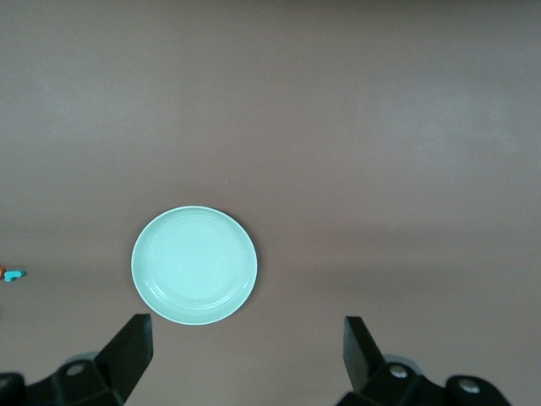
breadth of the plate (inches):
7.8
